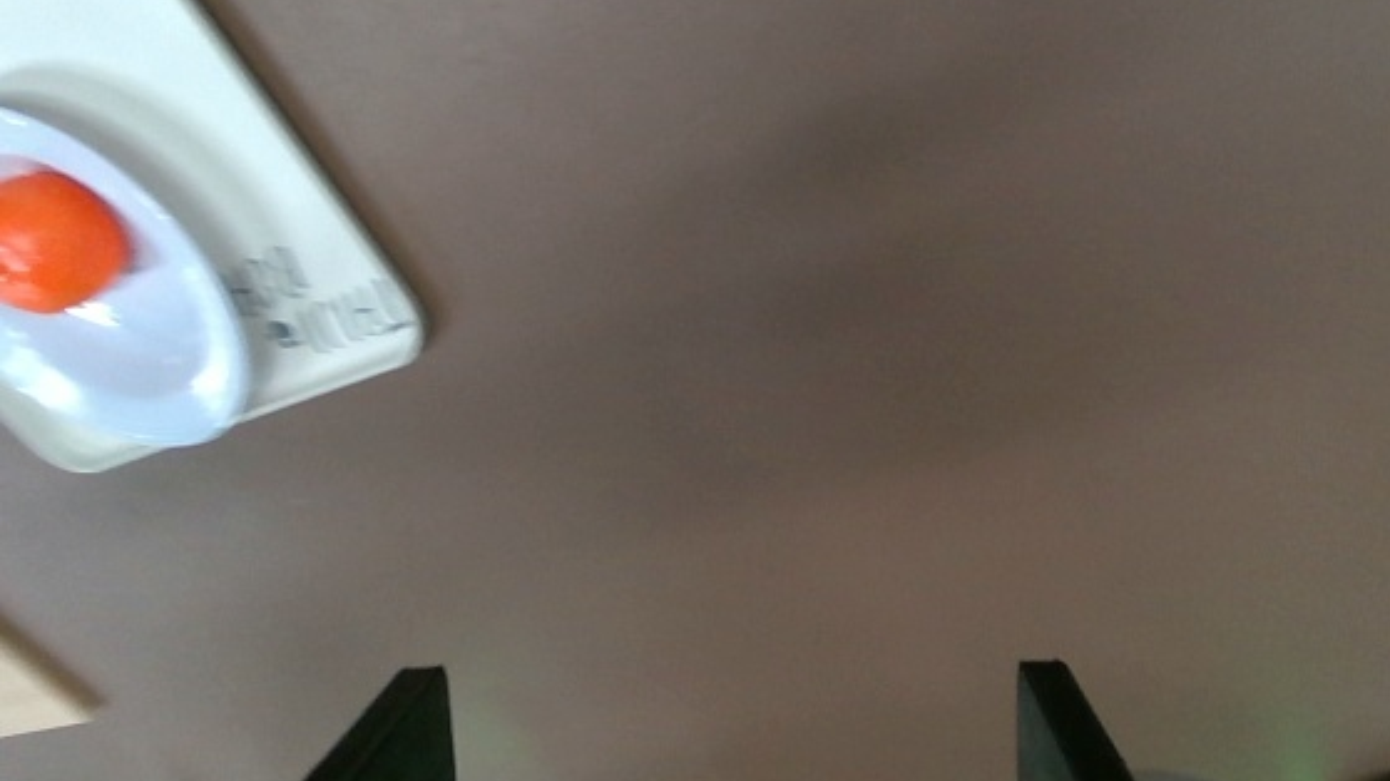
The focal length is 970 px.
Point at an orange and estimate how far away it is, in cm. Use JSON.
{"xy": [63, 237], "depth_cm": 50.5}
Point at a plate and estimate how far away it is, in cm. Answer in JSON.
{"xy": [140, 361], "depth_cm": 60.5}
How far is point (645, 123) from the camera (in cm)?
42.9
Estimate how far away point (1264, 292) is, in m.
0.398
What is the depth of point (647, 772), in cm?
73.0
